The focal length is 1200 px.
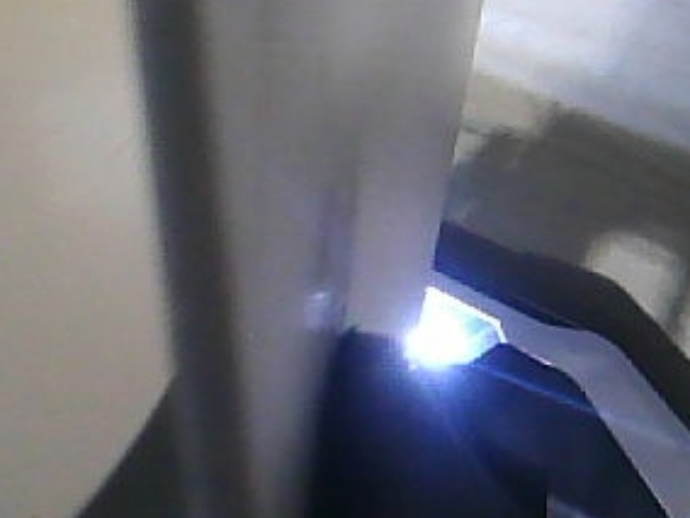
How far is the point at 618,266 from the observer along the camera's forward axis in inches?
33.20

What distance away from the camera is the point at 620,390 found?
0.73 m

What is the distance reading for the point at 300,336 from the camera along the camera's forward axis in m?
0.11

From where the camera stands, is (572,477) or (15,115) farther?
(572,477)

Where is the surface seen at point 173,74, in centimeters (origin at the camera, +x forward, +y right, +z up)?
(6.7, -0.9, 1.0)

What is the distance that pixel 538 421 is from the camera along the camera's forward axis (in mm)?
723

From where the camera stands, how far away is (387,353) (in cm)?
11.8

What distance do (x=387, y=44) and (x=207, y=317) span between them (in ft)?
0.28

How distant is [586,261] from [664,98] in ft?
0.40

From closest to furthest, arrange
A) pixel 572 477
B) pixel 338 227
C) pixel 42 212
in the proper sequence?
1. pixel 338 227
2. pixel 42 212
3. pixel 572 477

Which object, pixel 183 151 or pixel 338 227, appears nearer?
pixel 183 151

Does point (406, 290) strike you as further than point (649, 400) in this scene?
No

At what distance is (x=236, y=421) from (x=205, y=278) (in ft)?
0.10

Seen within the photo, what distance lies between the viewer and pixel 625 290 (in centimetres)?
83.2

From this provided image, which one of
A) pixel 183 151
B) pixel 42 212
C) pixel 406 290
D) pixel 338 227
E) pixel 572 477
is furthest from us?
pixel 572 477

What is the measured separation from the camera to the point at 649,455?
0.71 m

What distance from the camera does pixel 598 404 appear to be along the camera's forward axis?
0.72 meters

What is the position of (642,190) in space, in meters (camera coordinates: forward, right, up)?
(0.832, 0.203, 0.047)

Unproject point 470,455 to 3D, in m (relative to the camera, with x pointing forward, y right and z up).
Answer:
(0.098, 0.010, -0.015)

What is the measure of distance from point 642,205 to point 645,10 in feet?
0.44

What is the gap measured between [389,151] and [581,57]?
0.68 meters

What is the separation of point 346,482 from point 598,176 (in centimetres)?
77.6

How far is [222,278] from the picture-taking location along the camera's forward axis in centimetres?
7.5
